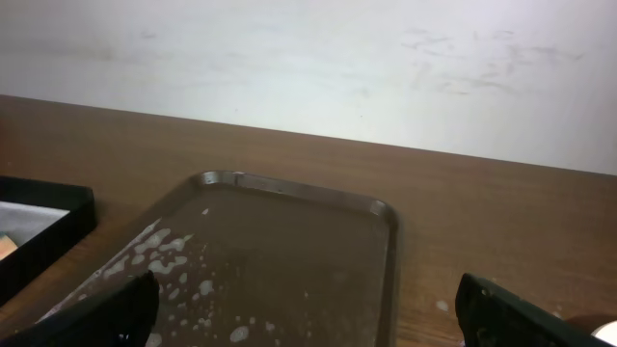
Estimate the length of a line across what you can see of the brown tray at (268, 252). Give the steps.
Physical size ≈ 29.4 cm
Edges: (113, 257), (398, 260)
Size in pixels = √((398 − 113)² + (260 − 257)²) = 285 px
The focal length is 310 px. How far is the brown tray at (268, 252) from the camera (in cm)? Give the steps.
Depth = focal length × physical size / size in pixels = 310 × 29.4 / 285 = 32.0 cm
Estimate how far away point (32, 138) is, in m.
0.589
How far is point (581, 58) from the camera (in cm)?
46.6
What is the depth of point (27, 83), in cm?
77.6
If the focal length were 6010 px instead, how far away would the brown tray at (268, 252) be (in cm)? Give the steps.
Depth = focal length × physical size / size in pixels = 6010 × 29.4 / 285 = 620.0 cm
